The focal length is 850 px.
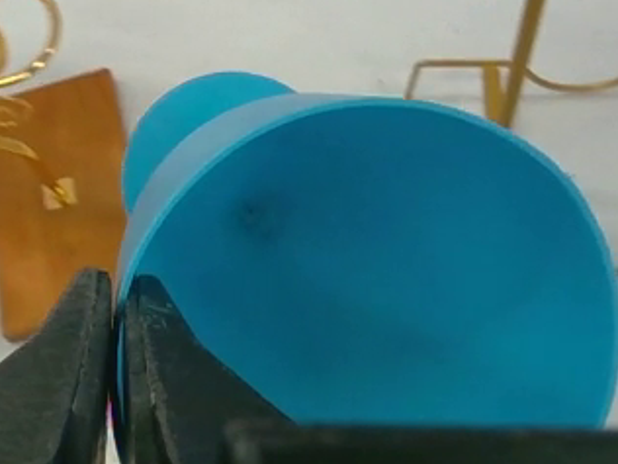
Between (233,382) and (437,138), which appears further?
(437,138)

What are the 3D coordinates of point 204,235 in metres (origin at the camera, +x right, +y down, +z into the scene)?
(-0.021, 0.001, 0.171)

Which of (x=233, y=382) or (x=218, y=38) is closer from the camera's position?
(x=233, y=382)

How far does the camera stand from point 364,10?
0.731 meters

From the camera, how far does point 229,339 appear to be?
174 millimetres

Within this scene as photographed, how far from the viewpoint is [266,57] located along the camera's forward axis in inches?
28.24

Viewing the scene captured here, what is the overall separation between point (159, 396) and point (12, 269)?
581 millimetres

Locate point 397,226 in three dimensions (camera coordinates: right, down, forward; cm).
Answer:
(1.6, -0.1, 17.1)

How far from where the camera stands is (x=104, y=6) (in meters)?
0.748

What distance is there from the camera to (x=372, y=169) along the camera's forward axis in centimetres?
16.6

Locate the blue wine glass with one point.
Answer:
(374, 257)

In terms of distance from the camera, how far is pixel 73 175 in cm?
65.8

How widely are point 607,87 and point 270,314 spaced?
57.3cm

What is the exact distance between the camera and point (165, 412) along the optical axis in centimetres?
8.3

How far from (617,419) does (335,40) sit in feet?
1.145

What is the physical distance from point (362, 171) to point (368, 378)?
0.041 meters

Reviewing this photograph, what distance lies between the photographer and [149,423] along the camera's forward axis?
80mm
